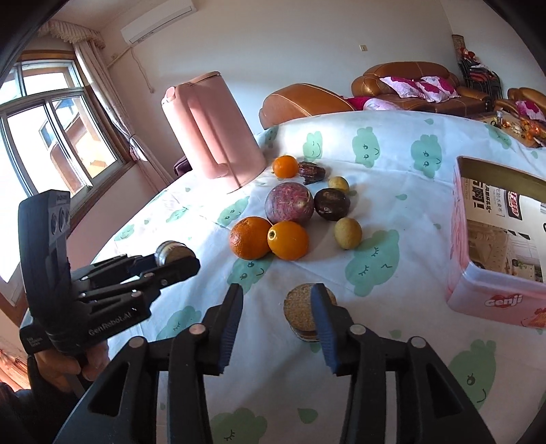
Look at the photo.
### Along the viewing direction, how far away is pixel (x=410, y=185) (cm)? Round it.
approximately 21 centimetres

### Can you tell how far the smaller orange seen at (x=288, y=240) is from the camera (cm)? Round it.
approximately 18 centimetres

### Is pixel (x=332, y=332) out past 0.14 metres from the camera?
no

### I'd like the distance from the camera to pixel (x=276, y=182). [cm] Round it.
approximately 33 centimetres

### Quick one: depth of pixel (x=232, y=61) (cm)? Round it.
approximately 160 centimetres

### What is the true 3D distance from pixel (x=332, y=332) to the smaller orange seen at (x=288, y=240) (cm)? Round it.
approximately 11 centimetres

